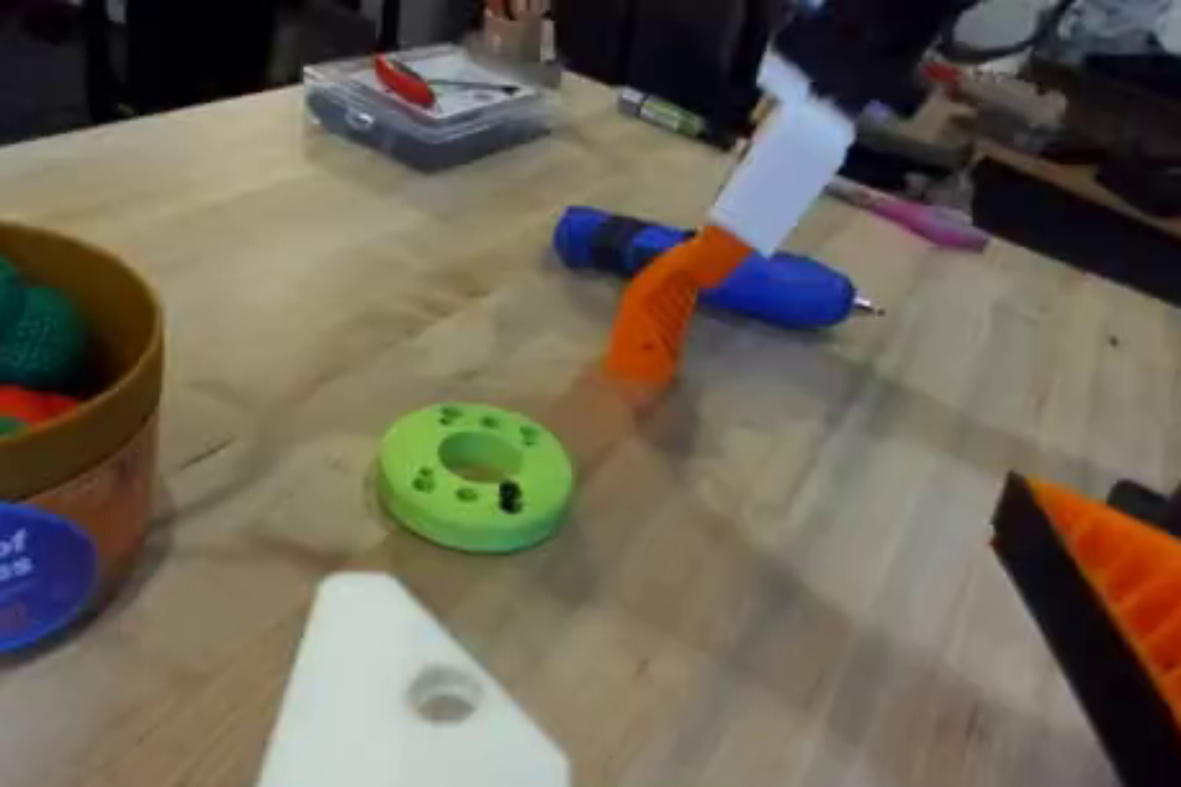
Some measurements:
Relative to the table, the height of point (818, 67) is 195 mm.
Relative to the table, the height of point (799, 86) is 184 mm.
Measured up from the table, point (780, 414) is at 0 mm.
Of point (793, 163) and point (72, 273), point (793, 163) is higher.
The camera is 274 mm above the table.
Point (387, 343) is 0 mm above the table.
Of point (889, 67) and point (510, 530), point (510, 530) is lower.
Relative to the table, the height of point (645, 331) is 31 mm.
